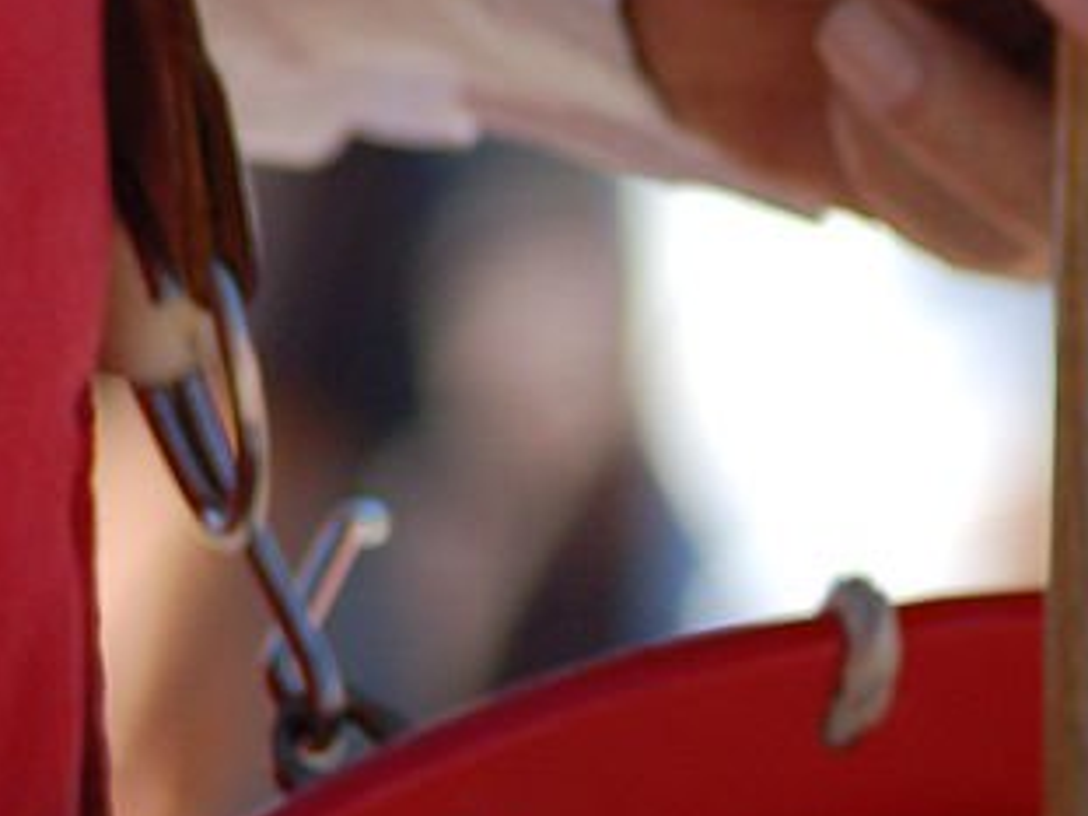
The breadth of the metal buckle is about 2.7 cm.
